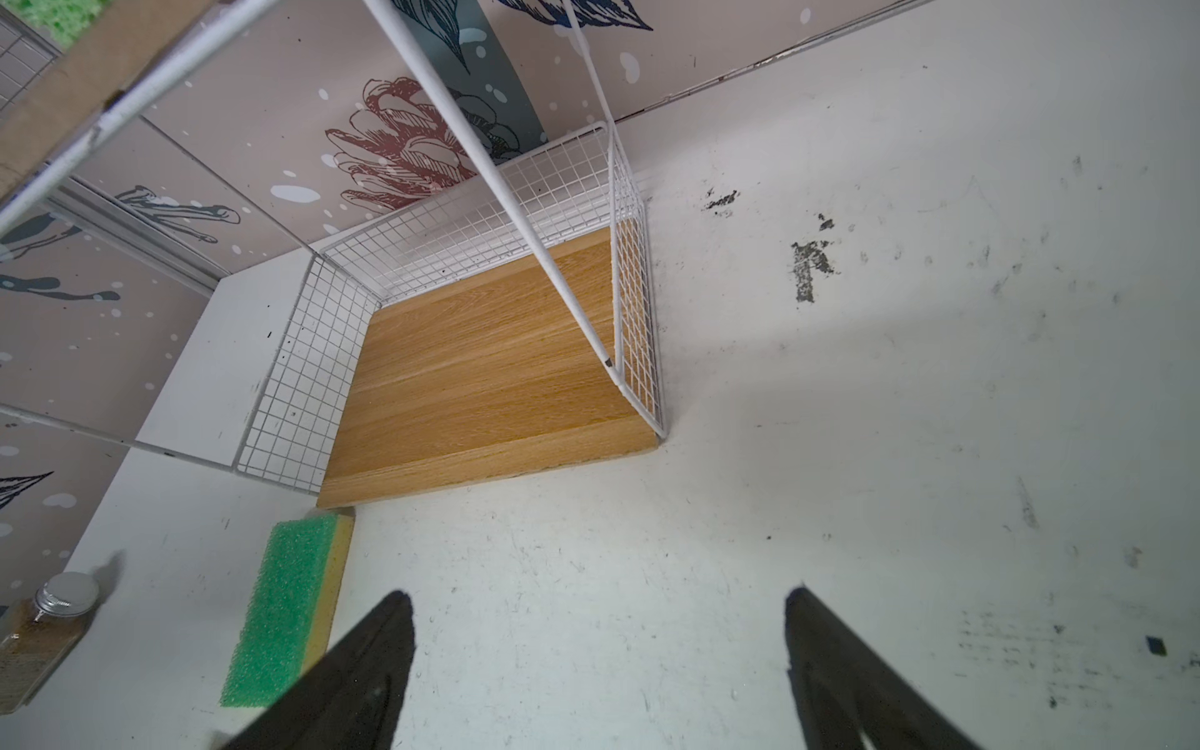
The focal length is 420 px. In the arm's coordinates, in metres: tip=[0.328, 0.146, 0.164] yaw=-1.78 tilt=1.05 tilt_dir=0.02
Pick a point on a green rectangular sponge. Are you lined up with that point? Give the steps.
Green rectangular sponge: pixel (294, 600)
Spot straight below the gripper: (706, 625)
Offset right in the image ≈ -0.292 m
Offset up in the image ≈ 0.020 m
Image right, in the arm's axes = (cos(yaw), sin(yaw)) = (cos(-1.78), sin(-1.78)) = (-0.208, -0.978)
Image up, in the arm's axes = (-sin(yaw), cos(yaw)) = (0.978, -0.208)
Move = offset right × image right + offset up × image up = -0.292 × (-0.208, -0.978) + 0.020 × (0.978, -0.208) = (0.080, 0.281) m
Goal = tip + move = (0.328, 0.146) + (0.080, 0.281) = (0.408, 0.427) m
Distance to move = √(0.080² + 0.281²) = 0.292 m
Lined up (within 0.02 m)? 0.292 ≥ 0.02, so no
